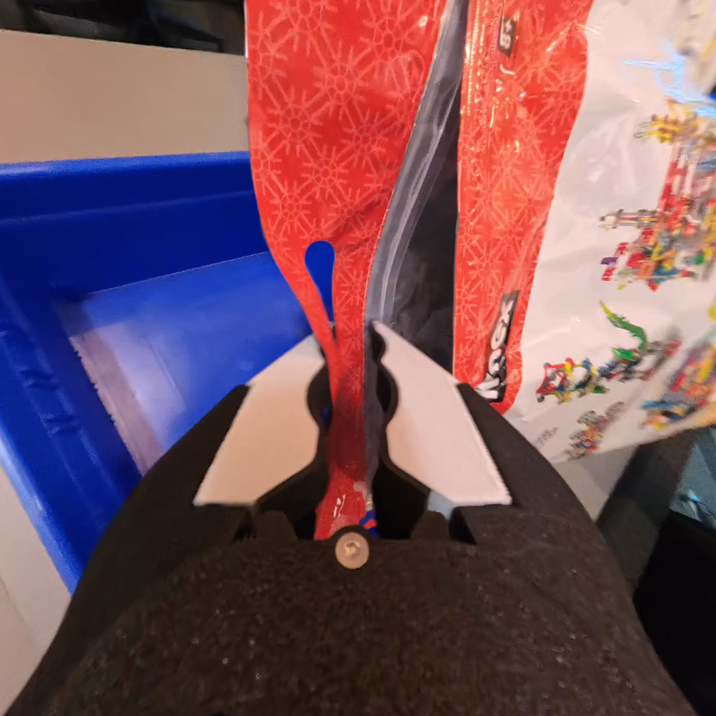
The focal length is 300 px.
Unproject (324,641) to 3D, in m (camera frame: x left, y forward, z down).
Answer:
(0.005, 0.041, 0.039)

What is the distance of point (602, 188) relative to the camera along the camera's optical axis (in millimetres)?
141

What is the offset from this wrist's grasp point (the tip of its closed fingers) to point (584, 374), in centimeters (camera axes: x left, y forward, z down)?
(-12.7, 1.7, 2.5)

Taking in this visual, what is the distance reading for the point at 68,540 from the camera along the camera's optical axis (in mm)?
109

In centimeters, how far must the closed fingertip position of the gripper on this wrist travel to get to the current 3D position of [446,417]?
8.0

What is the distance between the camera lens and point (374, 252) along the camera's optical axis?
0.122m

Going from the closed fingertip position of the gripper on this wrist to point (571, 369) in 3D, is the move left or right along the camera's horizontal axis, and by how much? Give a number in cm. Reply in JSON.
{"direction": "right", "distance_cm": 11.8}

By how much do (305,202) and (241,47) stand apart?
2.030m

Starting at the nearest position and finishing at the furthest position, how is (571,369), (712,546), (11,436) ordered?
(11,436)
(571,369)
(712,546)

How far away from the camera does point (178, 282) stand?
0.232 meters

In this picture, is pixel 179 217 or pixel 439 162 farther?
pixel 179 217

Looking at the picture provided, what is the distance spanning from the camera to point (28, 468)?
0.109m

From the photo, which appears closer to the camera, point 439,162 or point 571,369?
point 439,162

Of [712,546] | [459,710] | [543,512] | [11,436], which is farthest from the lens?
[712,546]

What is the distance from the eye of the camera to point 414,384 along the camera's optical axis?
95 millimetres

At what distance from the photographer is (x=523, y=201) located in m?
0.126

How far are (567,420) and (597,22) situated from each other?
184 millimetres

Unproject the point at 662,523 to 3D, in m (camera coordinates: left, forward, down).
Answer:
(-0.474, 0.468, 0.257)

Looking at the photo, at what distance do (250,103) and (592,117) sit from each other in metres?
0.138

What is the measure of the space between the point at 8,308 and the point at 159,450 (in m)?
0.112

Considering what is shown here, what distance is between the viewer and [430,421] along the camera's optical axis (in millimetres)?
82

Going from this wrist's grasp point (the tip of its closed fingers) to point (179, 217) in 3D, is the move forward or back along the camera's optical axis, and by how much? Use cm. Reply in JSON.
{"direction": "forward", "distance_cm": 3.2}

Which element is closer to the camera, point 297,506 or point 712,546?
point 297,506

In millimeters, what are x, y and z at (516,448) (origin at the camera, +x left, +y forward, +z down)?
(-39, 74, 22)

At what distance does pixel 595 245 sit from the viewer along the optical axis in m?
0.148

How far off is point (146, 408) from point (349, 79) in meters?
0.221

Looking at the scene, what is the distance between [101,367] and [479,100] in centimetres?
25.3
